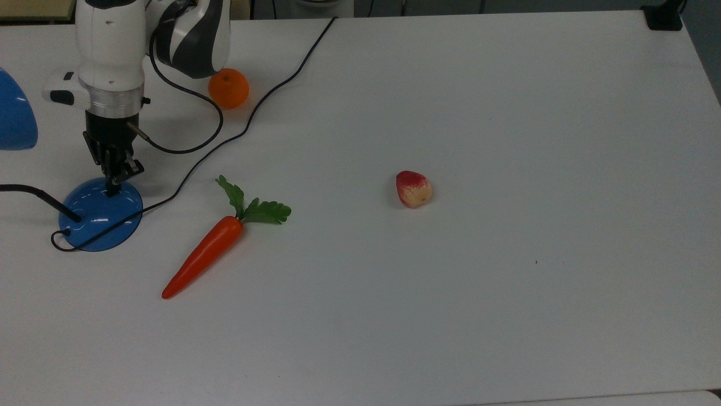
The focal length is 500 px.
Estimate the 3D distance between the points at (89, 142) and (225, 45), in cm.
28.9
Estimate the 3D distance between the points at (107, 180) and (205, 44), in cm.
30.9
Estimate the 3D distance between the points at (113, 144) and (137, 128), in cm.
4.3
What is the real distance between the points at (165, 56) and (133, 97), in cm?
7.6
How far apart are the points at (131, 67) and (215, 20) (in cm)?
13.5
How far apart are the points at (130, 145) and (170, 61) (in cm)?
15.1
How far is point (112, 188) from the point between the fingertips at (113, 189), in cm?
1.6
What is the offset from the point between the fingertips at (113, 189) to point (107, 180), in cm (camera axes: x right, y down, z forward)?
0.1, -1.5, -2.4
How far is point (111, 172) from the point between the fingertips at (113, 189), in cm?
5.9
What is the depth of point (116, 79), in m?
0.692
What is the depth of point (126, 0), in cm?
63.8
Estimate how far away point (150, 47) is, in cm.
73.2
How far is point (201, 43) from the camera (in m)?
0.717
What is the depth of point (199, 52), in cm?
72.2
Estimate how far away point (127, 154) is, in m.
0.795
